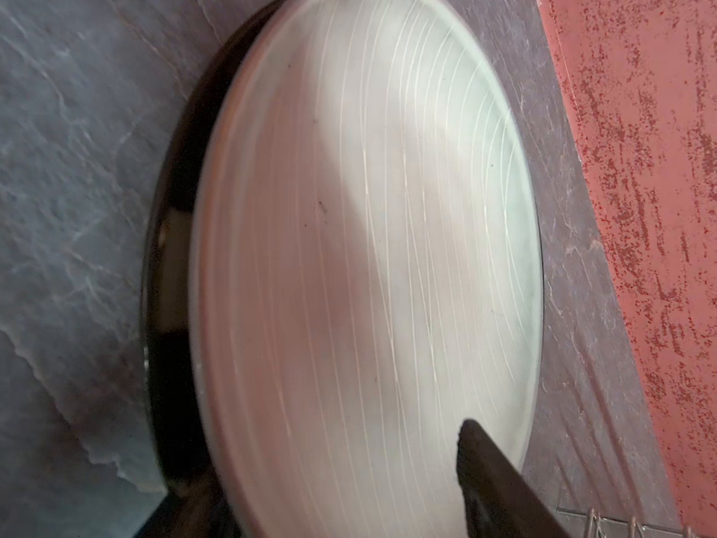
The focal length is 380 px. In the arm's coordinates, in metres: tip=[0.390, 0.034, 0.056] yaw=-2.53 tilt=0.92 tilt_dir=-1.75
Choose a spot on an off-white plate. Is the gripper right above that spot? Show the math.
Off-white plate: at (366, 260)
Spot straight below the gripper: (250, 403)
Error right in the image ≈ 0.037 m
Error up in the image ≈ 0.045 m
Image right, in the arm's axes = (cos(yaw), sin(yaw)) = (cos(-2.53), sin(-2.53)) = (-0.819, -0.574)
Image up, in the arm's axes = (-sin(yaw), cos(yaw)) = (0.574, -0.819)
Move = error right · image right + error up · image up = 0.037 · (-0.819, -0.574) + 0.045 · (0.574, -0.819) = (-0.004, -0.058) m
Goal = tip + move = (0.390, 0.034) + (-0.004, -0.058) = (0.386, -0.024) m
Distance to move = √((-0.004)² + (-0.058)²) = 0.058 m
Lined up (within 0.02 m)? 0.058 ≥ 0.02, so no
